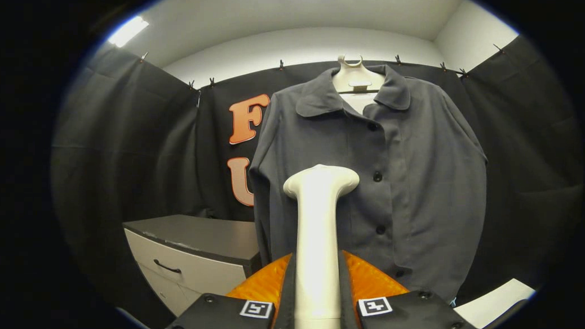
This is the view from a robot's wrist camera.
<question>Please estimate how far the spot at pixel x=208, y=165 lies from the spot at pixel x=338, y=51. Measure in cm. Roughly is fine.</question>
<answer>136 centimetres.</answer>
<question>Give me the depth of the spot at pixel x=208, y=116. Measure in cm. Roughly is fine.</question>
<answer>115 centimetres.</answer>
<question>The spot at pixel x=390, y=216 is how far from the camera, in cm? Roughly is fine.</question>
<answer>25 centimetres.</answer>
